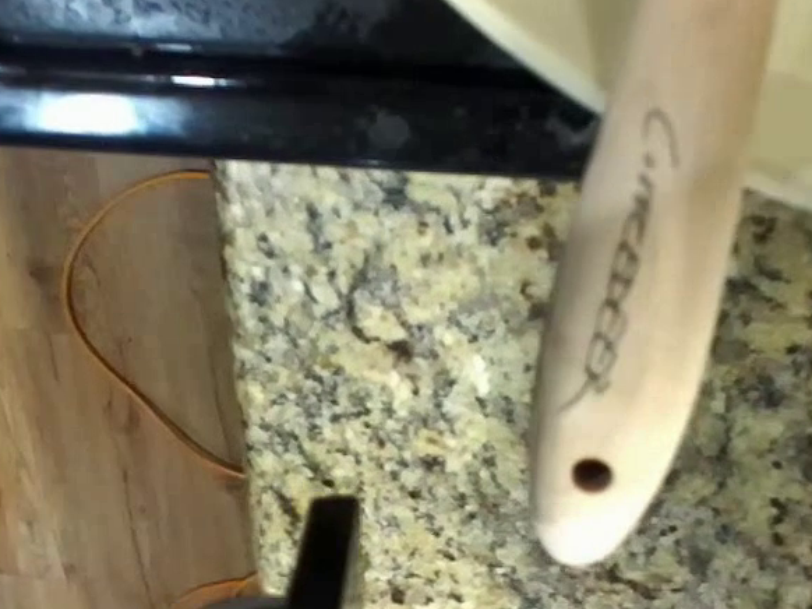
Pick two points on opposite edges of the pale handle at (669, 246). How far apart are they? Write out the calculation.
Real span: about 2.1 cm
Endpoints: (572, 224), (728, 260)
Span in the image = sqrt((728 - 572)^2 + (260 - 224)^2) = 160 px
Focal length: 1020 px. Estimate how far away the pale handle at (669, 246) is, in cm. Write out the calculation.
Distance = focal length * real span / span in the image = 1020 * 2.1 / 160 = 13.4 cm
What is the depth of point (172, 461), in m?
1.51
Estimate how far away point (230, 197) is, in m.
0.30
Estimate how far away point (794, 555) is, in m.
0.33
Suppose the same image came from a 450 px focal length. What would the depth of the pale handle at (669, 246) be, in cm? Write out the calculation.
Distance = focal length * real span / span in the image = 450 * 2.1 / 160 = 5.9 cm
